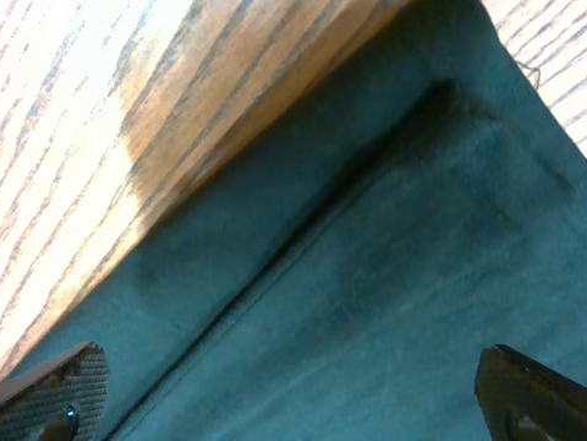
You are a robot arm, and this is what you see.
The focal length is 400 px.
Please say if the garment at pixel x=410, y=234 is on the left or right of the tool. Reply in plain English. Pretty sure it's right.
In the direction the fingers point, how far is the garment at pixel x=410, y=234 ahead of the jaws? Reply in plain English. About 0.068 meters along the axis.
